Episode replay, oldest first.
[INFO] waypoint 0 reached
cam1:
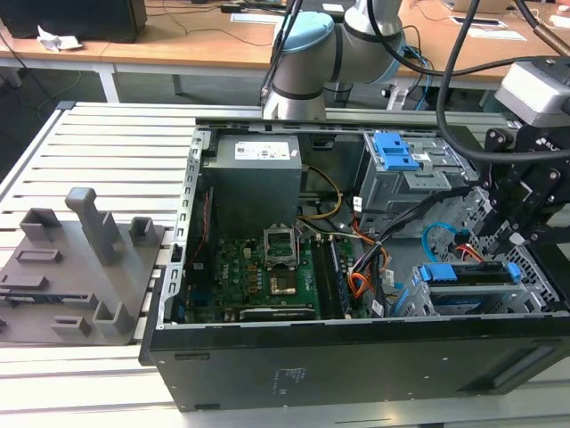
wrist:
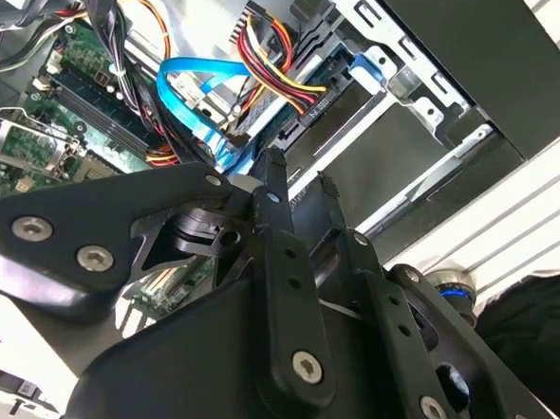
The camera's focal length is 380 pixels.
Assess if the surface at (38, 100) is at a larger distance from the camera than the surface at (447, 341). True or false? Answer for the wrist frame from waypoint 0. True
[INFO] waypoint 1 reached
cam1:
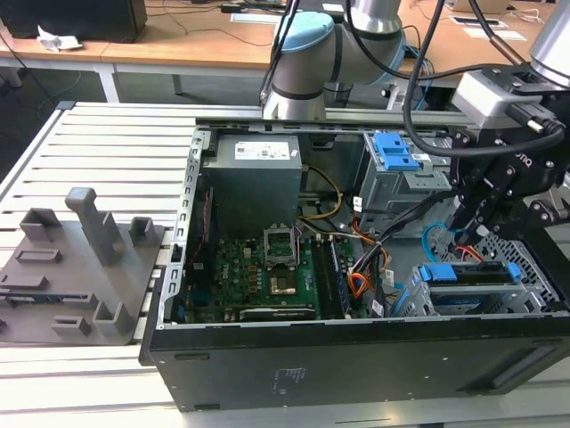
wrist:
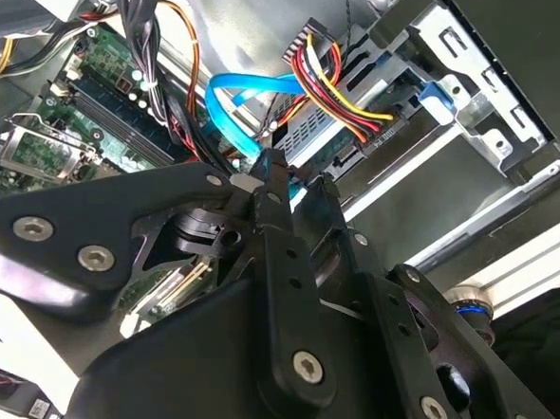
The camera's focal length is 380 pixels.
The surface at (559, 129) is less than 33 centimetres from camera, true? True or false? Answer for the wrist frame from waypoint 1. True
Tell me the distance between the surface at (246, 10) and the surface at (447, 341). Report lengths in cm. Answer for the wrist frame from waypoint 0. 16.6
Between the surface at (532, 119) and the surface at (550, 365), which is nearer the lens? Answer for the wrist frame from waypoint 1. surface at (532, 119)
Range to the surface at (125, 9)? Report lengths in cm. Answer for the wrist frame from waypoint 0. 29.6
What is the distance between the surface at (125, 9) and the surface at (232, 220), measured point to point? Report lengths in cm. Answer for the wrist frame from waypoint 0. 26.9
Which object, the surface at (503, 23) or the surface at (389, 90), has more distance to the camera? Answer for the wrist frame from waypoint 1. surface at (389, 90)
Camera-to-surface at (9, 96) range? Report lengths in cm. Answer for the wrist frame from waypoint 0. 32.3
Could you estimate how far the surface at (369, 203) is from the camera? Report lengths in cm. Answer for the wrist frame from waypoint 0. 26.4
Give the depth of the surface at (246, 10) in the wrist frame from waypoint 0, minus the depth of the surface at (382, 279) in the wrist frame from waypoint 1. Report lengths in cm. 8.2
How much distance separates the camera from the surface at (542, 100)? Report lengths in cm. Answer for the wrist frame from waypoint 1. 14.7
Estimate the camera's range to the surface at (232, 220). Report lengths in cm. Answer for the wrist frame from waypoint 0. 11.4
